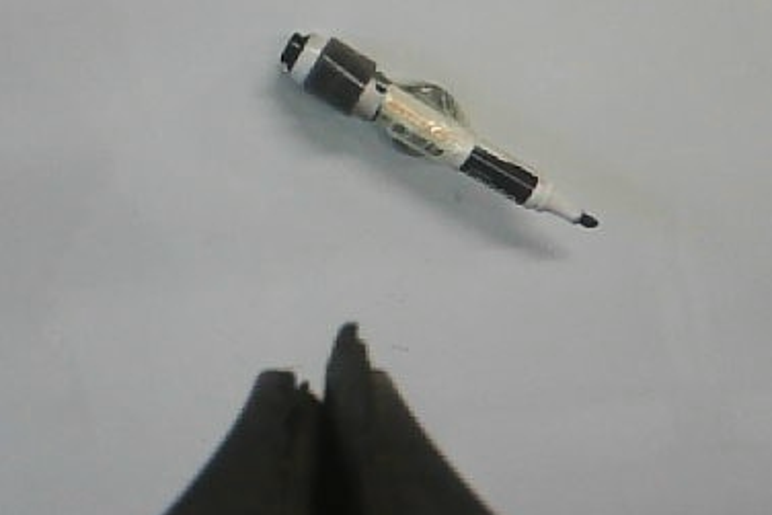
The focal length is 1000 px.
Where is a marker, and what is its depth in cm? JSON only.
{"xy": [333, 72], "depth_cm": 37.5}
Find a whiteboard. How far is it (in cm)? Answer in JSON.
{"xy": [9, 195], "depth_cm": 41.0}
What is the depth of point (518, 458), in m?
0.446
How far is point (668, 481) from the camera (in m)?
0.450
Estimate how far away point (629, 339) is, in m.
0.431
